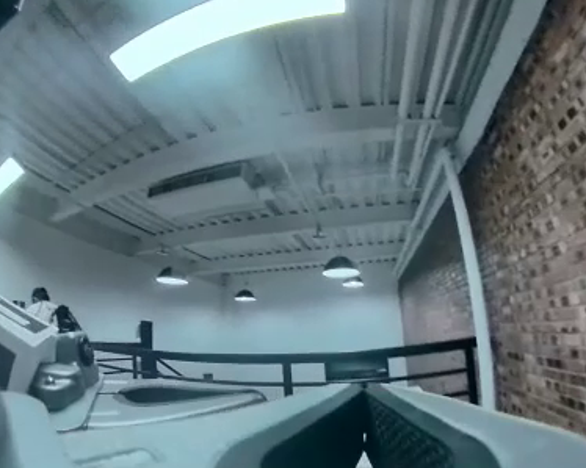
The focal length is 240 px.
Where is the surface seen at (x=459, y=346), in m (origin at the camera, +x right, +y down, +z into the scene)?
(1.176, 0.819, 1.309)

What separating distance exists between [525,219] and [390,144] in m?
1.756

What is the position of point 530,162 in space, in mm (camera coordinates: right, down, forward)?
(1165, -429, 815)

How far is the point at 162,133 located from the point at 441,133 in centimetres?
270.6

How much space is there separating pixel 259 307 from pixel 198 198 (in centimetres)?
378.2

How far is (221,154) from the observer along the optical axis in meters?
2.279

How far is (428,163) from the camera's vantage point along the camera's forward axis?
7.638 feet

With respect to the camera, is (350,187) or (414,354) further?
(350,187)

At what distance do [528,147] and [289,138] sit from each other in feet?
5.833

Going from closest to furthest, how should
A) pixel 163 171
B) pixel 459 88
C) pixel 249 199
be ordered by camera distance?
1. pixel 459 88
2. pixel 163 171
3. pixel 249 199

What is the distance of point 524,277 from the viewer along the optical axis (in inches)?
35.36

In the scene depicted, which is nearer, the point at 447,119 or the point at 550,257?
the point at 550,257

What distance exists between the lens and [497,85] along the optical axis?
39.14 inches

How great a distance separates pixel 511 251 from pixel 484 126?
0.893 meters

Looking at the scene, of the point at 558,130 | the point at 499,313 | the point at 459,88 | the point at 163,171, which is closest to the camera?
the point at 558,130

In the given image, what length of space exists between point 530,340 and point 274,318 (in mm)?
5493

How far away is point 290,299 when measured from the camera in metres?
5.856

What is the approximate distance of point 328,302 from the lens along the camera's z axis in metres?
5.563

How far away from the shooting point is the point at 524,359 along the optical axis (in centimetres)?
82.0

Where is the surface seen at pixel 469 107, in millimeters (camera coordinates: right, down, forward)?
(1417, -1168, 1575)

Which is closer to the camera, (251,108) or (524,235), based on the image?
(524,235)

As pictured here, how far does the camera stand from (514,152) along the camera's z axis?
0.941m

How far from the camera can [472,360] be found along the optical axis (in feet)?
4.076
